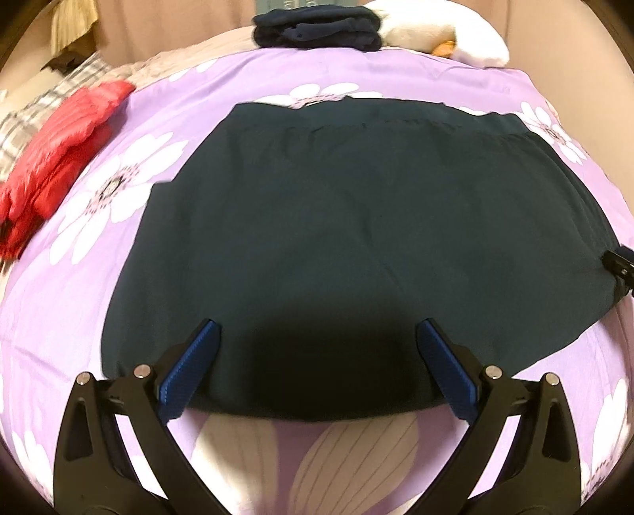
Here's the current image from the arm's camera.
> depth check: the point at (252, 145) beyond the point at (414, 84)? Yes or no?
No
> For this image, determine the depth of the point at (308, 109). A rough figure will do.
10 inches
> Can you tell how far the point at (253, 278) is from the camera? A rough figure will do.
5 inches
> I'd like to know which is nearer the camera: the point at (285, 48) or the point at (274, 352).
The point at (274, 352)
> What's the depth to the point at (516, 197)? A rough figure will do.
7 inches
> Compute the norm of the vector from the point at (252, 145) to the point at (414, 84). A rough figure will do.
16 inches
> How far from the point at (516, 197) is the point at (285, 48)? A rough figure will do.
21 inches
